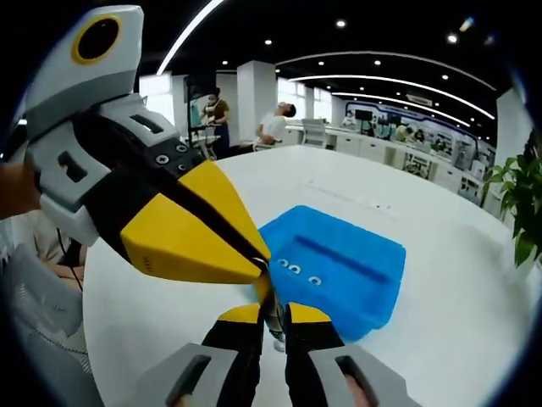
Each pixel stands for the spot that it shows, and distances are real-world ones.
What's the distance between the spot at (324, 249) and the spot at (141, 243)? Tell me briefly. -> Looks like 9.7 inches.
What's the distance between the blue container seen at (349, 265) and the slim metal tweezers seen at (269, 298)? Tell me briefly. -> Looks like 7.3 inches.
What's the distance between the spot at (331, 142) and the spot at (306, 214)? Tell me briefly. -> Looks like 110.9 inches.
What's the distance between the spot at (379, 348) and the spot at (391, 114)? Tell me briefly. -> Looks like 245.8 inches.
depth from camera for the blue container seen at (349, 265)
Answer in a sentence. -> The depth is 8.9 inches.
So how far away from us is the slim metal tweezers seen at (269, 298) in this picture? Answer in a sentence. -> That's 3.1 inches.
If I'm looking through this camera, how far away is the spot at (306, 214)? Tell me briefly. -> 10.3 inches.
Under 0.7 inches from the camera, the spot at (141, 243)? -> no
